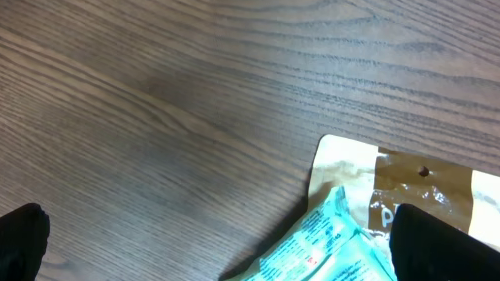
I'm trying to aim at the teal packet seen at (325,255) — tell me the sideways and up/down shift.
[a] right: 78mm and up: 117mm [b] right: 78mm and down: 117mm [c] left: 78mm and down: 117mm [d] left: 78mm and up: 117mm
[b]
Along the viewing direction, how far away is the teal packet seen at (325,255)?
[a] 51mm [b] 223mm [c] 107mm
[b]
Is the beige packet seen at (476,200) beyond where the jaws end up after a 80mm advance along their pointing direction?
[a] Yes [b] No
[a]
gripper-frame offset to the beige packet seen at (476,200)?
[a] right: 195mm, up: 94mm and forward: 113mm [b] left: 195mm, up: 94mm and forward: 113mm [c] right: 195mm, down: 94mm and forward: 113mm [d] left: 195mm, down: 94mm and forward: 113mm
[c]
